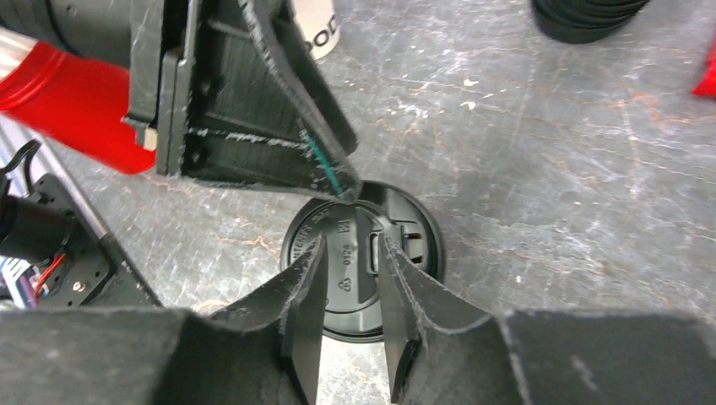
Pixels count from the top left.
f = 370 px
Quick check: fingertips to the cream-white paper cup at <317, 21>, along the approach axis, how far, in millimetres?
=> About 292 mm
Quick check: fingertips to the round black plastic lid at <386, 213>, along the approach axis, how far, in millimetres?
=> About 29 mm
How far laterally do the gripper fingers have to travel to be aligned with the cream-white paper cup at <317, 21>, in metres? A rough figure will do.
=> 0.04 m left
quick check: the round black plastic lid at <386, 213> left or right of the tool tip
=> Right
